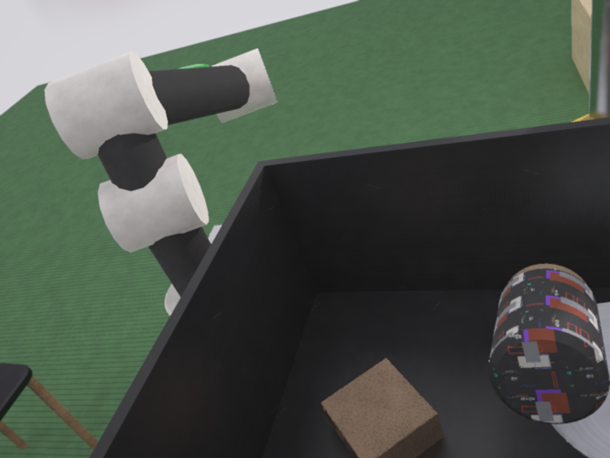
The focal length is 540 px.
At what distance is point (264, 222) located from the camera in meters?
0.621

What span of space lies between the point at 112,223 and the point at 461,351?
44.3 centimetres

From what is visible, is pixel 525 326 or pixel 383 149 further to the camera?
pixel 383 149

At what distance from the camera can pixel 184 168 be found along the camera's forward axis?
69.7 centimetres

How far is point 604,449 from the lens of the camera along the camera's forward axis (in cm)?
46.1

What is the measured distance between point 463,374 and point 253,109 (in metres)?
0.588

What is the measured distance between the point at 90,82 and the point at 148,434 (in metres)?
0.403

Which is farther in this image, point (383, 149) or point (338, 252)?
point (338, 252)

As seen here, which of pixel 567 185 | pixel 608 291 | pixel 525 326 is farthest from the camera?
pixel 608 291

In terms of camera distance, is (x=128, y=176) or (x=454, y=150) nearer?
(x=454, y=150)

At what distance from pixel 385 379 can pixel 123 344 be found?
1.797 meters

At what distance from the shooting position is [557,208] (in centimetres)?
56.4

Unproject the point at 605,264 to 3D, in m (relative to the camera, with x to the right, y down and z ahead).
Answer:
(0.333, 0.039, 0.595)

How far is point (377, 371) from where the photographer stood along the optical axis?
571 millimetres

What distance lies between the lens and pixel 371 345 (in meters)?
0.655

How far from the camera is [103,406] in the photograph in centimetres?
191.3

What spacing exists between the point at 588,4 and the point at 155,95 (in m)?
2.372

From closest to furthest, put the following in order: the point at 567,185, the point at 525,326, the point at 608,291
the point at 525,326 < the point at 567,185 < the point at 608,291

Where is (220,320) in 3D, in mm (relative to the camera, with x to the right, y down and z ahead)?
(-82, 90, 524)

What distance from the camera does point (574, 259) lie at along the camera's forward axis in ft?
1.975

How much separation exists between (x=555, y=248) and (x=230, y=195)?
7.527 ft

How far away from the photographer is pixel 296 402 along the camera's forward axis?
62.5 centimetres

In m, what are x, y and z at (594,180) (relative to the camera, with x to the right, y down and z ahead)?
(0.287, -0.048, 0.532)
